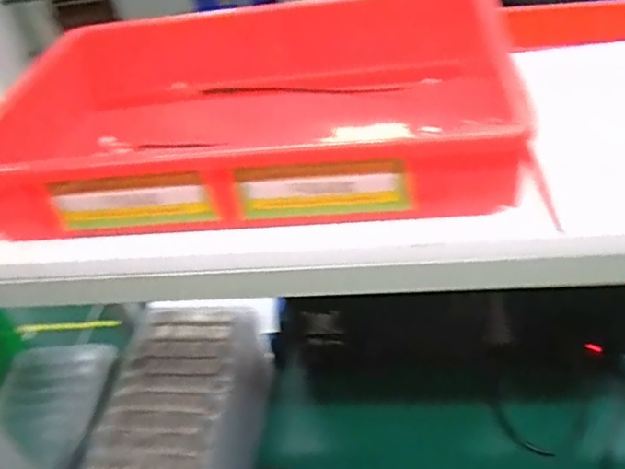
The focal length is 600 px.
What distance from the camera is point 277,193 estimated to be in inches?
17.26

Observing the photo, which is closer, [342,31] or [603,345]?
[342,31]

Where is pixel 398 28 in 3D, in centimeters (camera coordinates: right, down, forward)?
(8.4, -20.2, 60.2)

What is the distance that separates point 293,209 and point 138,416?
445 mm

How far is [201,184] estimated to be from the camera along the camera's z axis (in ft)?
1.44

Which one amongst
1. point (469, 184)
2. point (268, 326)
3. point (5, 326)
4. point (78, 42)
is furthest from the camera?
point (5, 326)

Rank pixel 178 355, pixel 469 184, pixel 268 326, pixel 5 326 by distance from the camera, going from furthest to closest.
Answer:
pixel 5 326
pixel 268 326
pixel 178 355
pixel 469 184

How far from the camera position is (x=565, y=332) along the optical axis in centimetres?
83.3

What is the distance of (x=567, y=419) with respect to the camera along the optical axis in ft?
2.65

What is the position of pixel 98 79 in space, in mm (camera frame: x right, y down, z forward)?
(-222, -160, 630)

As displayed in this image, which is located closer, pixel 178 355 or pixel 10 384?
pixel 178 355

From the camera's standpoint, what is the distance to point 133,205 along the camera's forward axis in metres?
0.46

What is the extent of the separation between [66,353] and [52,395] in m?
0.07

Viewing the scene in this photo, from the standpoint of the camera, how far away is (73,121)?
62.3 cm

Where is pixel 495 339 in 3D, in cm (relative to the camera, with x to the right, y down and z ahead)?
(25.9, 14.9, 84.5)

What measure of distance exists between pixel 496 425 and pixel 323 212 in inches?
20.77

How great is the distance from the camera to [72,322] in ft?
3.69

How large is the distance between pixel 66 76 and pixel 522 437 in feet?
2.32

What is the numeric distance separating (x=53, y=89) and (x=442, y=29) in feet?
1.25

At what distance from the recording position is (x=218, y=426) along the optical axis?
2.361 ft

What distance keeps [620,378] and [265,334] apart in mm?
508

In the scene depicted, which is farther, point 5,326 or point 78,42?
point 5,326

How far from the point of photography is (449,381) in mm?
849
